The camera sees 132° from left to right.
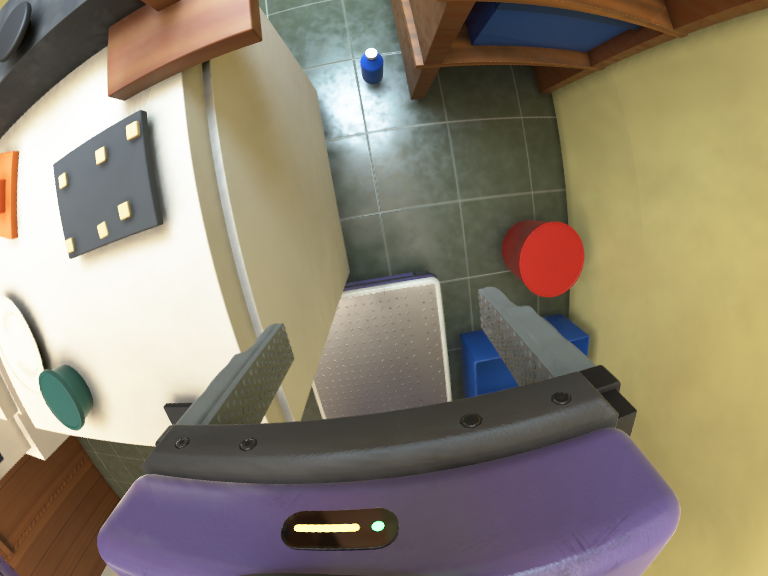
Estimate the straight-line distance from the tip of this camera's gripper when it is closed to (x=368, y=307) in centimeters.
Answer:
91.7

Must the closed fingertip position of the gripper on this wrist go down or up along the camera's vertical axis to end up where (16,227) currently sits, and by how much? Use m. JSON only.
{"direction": "up", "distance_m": 0.111}

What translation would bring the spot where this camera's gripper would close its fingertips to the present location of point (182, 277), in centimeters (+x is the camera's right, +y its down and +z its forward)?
(-20.7, -3.2, 11.5)

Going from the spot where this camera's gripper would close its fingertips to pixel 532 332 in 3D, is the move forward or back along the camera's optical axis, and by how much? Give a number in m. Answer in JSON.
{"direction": "back", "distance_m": 0.070}

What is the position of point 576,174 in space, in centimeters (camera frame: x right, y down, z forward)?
(72.6, -42.8, 106.1)

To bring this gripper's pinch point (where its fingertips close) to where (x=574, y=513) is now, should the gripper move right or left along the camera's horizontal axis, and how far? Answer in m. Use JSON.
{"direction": "right", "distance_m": 0.029}

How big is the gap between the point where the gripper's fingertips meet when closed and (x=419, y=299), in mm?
916

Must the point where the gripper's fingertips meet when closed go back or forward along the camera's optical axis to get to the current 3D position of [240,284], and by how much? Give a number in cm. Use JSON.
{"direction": "forward", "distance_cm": 16.8}

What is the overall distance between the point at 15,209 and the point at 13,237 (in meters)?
0.041

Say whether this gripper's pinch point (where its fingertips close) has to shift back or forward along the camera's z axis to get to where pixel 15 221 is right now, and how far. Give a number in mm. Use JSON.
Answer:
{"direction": "forward", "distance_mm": 79}

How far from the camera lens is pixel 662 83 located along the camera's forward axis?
0.507m

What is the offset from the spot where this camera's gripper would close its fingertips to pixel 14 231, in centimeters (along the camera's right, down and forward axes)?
(-54.4, -10.5, 8.0)

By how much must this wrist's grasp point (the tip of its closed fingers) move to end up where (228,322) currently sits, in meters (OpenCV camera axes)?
(-0.158, 0.014, 0.130)

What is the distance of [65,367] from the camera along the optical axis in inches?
12.78

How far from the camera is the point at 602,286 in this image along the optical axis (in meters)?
1.031

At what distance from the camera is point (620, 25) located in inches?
18.24

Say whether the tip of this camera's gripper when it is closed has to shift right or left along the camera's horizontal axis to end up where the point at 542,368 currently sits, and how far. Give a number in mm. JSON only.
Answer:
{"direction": "right", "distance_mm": 52}

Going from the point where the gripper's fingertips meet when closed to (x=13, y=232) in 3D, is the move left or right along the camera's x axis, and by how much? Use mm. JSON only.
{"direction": "left", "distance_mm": 544}
